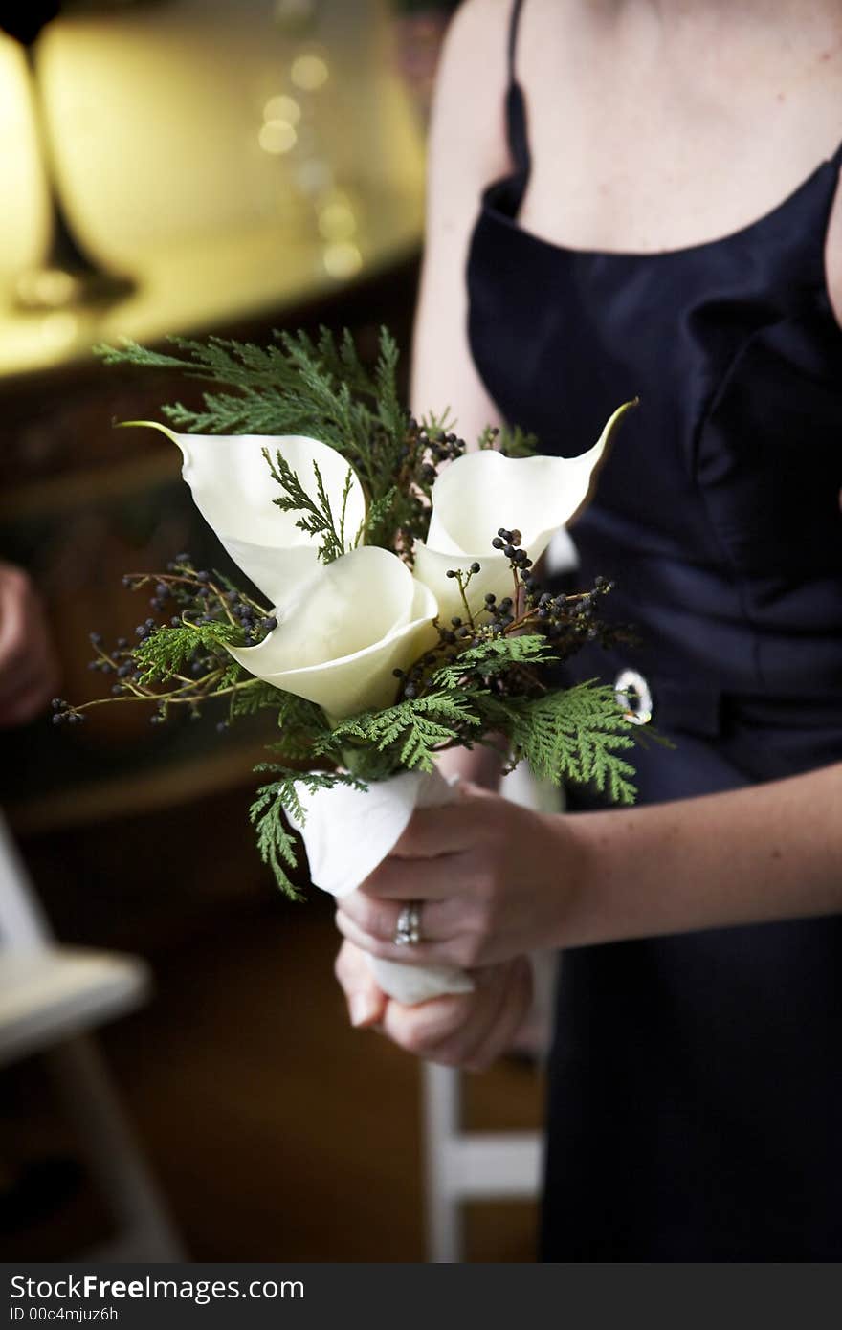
What's the camera depth reading for the berry sprig at pixel column 174, row 652 in mm? A rough figure will do. Just the number.
=> 972
depth of the bouquet
(Unit: mm) A rough figure will do. Just the number.
=> 976
Does the bouquet stretch wider than 200 mm?
=> Yes
